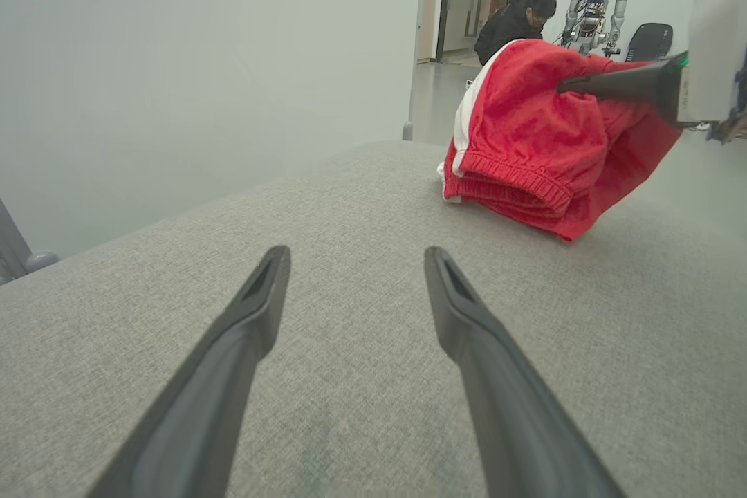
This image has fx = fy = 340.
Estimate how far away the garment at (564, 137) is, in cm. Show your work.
True size ~ 15.8 cm
Edge pixels: (461, 103), (655, 168)
Size in pixels = sqrt((655 - 461)**2 + (168 - 103)**2) = 205 px
Depth = focal length * true size / size in pixels = 340 * 15.8 / 205 = 26.2 cm
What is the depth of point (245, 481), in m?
0.126
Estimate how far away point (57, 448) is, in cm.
13.5
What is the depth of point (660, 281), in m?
0.237
